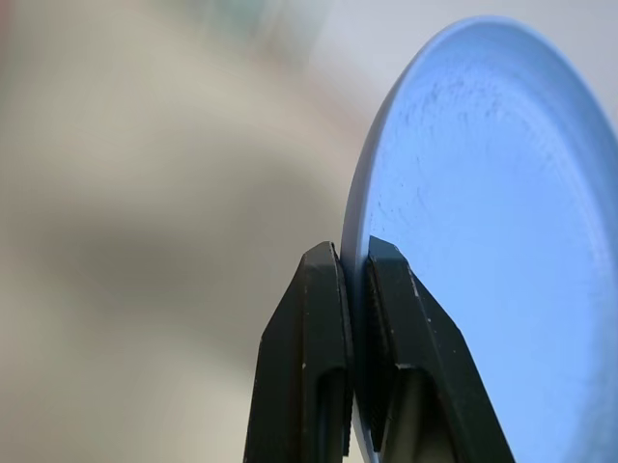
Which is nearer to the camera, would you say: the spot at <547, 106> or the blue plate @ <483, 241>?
Looks like the blue plate @ <483, 241>.
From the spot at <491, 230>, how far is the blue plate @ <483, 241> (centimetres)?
approx 0.8 centimetres
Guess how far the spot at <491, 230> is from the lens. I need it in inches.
I'd say 5.9 inches.
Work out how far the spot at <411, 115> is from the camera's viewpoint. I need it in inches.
Around 5.0 inches.
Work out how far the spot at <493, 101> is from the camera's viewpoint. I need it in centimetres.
The spot at <493, 101> sits about 15.4 centimetres away.
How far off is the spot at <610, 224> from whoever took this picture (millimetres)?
Somewhere near 196 millimetres.
